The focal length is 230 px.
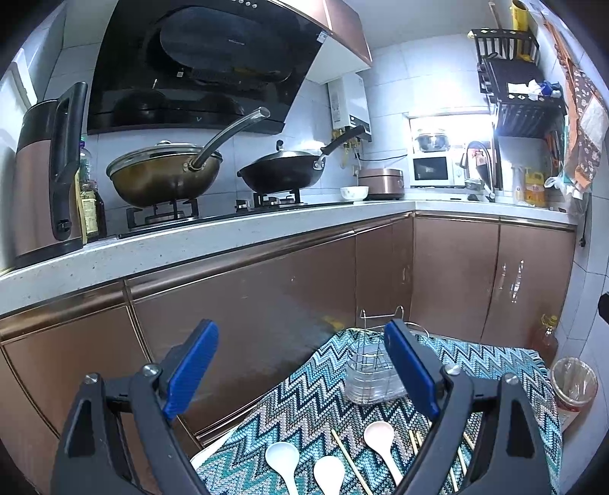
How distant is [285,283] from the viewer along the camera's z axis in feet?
1.53

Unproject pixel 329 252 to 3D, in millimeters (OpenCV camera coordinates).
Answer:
(69, -10, 563)

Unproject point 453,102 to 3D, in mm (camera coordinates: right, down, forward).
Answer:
(1096, -1102, 1136)

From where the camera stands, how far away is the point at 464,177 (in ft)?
3.94

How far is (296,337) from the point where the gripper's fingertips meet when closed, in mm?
405

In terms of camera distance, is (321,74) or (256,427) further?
(321,74)

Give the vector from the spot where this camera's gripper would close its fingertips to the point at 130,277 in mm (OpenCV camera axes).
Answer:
(-228, -7, 120)

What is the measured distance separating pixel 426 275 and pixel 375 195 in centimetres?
63.7

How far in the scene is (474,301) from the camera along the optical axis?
0.92 meters

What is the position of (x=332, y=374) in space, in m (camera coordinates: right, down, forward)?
(0.067, 0.257, 0.462)

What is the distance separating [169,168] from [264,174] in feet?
1.15

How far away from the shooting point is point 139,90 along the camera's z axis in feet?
1.59

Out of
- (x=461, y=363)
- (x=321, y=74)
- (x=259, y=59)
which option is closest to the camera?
(x=461, y=363)

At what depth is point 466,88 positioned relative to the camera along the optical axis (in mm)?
1019

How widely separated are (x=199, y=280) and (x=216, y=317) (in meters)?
0.07

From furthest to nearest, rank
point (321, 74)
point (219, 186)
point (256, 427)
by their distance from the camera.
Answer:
point (321, 74) → point (219, 186) → point (256, 427)

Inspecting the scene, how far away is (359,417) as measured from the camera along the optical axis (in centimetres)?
33.5

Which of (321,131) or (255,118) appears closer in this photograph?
(255,118)

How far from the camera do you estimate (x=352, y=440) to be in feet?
0.94

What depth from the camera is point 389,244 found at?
0.85 meters

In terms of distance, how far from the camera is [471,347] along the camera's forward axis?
448 millimetres

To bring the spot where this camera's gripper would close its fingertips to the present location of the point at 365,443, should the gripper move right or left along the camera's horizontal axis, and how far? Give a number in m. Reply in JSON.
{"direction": "right", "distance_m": 0.104}

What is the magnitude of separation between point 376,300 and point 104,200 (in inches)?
40.58

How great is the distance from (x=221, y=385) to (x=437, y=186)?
1.66 m

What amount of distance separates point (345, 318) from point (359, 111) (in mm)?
1462

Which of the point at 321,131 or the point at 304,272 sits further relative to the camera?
the point at 321,131

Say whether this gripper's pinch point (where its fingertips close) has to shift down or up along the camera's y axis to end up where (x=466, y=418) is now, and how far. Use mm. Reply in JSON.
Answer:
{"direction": "down", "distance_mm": 17}
